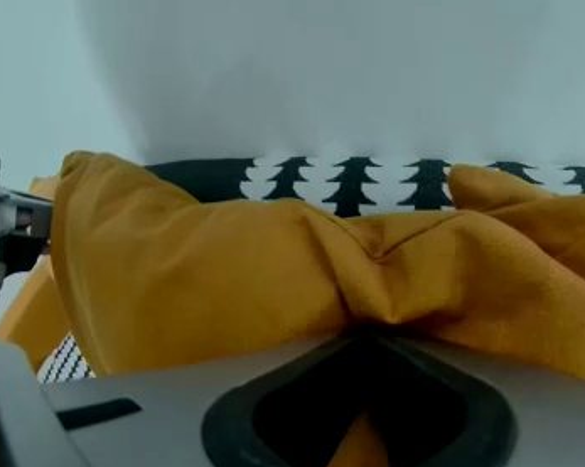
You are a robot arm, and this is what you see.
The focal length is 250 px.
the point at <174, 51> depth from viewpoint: 237mm
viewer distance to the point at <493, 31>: 100mm
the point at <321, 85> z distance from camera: 196mm
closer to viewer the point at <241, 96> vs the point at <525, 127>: the point at <525, 127>
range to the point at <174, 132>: 337mm
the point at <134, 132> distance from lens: 386mm
